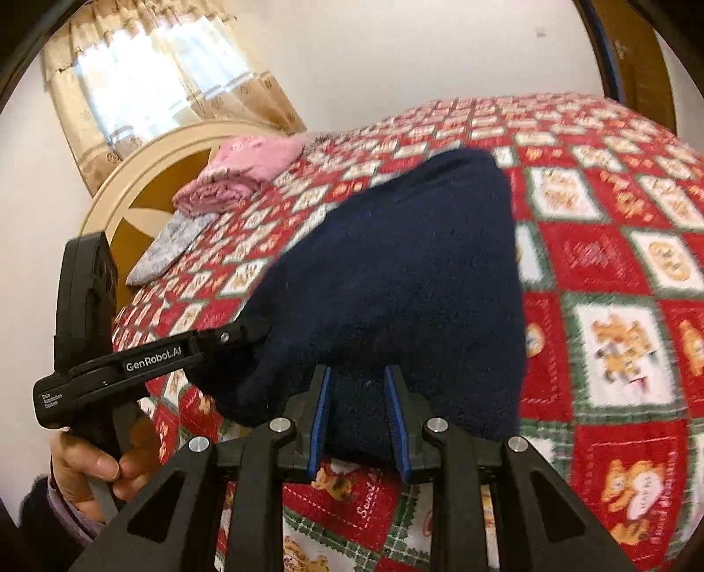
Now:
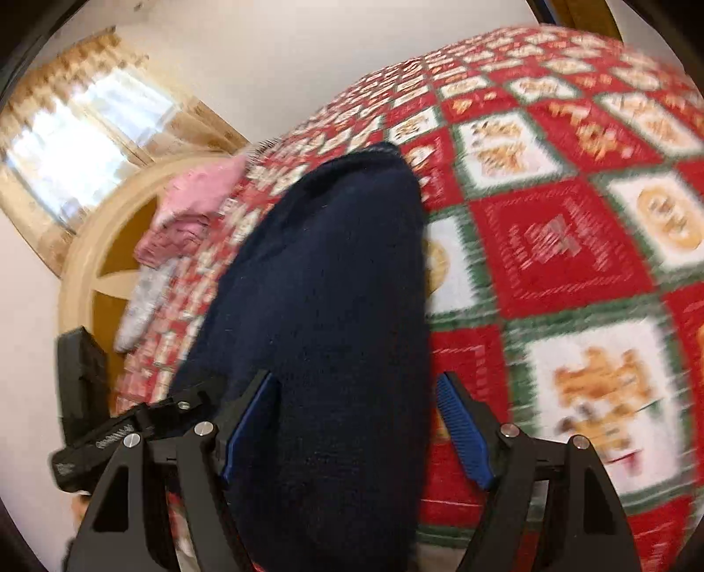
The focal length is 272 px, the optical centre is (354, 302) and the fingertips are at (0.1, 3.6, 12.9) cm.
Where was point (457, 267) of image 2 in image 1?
[528, 256]
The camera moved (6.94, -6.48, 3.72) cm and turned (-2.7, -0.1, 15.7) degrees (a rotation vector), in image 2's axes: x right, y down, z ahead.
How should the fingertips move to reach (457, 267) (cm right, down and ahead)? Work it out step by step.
Match in image 1: (528, 256)
Lens distortion: too large to triangulate
Depth by eye: about 15.0 cm
Right of the camera: about 6.0 cm
Down from the camera: about -2.1 cm
Offset = (right, down, depth) - fingertips = (6.0, -2.1, 15.0) - (0.1, 3.6, 12.9) = (5.9, -5.7, 2.1) cm
Would the fingertips close on that exact spot? no
